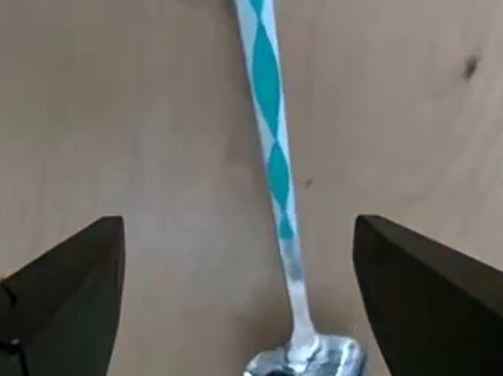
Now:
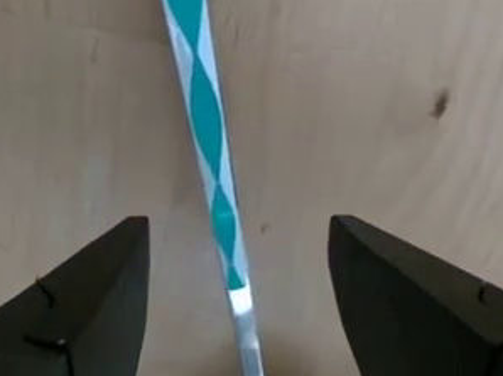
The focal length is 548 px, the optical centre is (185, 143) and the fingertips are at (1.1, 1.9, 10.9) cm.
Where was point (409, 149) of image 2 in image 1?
[441, 110]
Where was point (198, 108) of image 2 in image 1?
[261, 71]
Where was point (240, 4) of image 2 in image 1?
out of view
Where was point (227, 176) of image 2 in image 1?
[283, 135]
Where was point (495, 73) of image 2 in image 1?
out of view
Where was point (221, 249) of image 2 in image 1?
[275, 200]
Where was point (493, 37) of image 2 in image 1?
out of view
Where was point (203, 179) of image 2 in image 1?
[261, 137]
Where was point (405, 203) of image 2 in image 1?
[438, 158]
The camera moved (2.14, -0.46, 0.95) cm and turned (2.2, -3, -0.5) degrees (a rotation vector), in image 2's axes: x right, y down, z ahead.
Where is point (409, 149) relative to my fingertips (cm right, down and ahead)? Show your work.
In image 1: (441, 110)
Lens distortion: small
Corrected for the turn = (441, 110) rotated by (-2.2, 3, 0.5) degrees = (477, 133)
Shift in x = 477 - 409 = 68 px
Pixels from centre = 477 - 185 = 292 px
Depth = (focal length * move right - pixels from centre * move ahead) / shift = (548 * 2.14 - 292 * 0.95) / 68 = (1172.72 - 277.4) / 68 = 895.32 / 68 = 13.2 cm
Right of the camera = (x - centre x) * depth / focal length = (409 - 185) * 13.2 / 548 = 5.4 cm
Down from the camera = (y - centre y) * depth / focal length = (149 - 143) * 13.2 / 548 = 0.1 cm
Offset = (right, down, depth) - fingertips = (5.4, 0.1, 13.2) - (1.1, 1.9, 10.9) = (4.3, -1.8, 2.3) cm
Between the fingers? no
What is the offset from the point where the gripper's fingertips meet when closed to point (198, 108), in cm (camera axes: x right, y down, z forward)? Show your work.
In image 1: (261, 71)
Lens distortion: small
Corrected for the turn = (261, 71) rotated by (-2.2, 3, 0.5) degrees = (291, 93)
Shift in x = 291 - 198 = 93 px
Pixels from centre = 291 - 185 = 106 px
Depth = (focal length * move right - pixels from centre * move ahead) / shift = (548 * 2.14 - 106 * 0.95) / 93 = (1172.72 - 100.7) / 93 = 1072.02 / 93 = 11.5 cm
Right of the camera = (x - centre x) * depth / focal length = (198 - 185) * 11.5 / 548 = 0.3 cm
Down from the camera = (y - centre y) * depth / focal length = (108 - 143) * 11.5 / 548 = -0.7 cm
Offset = (right, down, depth) - fingertips = (0.3, -0.7, 11.5) - (1.1, 1.9, 10.9) = (-0.8, -2.6, 0.6) cm
Between the fingers? no
